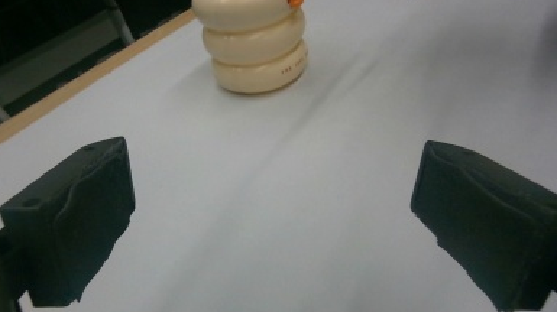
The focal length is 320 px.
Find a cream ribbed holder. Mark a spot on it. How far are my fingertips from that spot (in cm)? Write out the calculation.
Where the fingertips would meet: at (278, 171), depth ≈ 11.2 cm
Cream ribbed holder: at (258, 42), depth ≈ 27.9 cm
Ahead = object depth − fingertip depth = 27.9 − 11.2 = 16.7 cm
Right of the fingertips ≈ -0.3 cm
Down from the fingertips ≈ -11.2 cm
Total distance = √(ahead² + right² + down²) = √(16.7² + (-0.3)² + (-11.2)²) = 20.1 cm
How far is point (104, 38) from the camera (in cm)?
175.4
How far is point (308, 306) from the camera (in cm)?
16.8
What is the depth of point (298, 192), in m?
0.225
